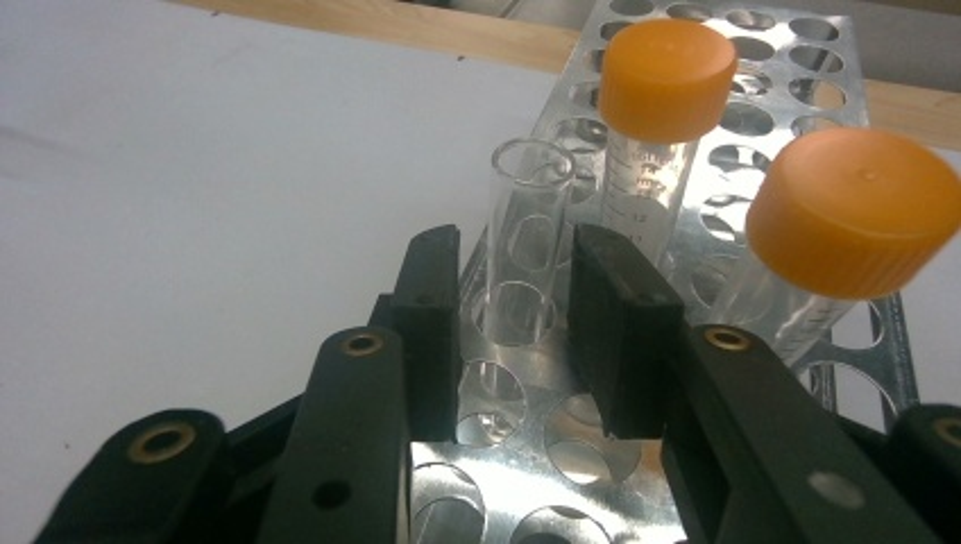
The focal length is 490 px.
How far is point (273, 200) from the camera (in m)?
0.24
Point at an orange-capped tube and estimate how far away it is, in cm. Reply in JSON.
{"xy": [669, 66], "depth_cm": 7.6}
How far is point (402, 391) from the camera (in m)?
0.06
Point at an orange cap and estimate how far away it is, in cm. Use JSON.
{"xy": [855, 209], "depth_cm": 5.6}
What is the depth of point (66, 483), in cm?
16.3
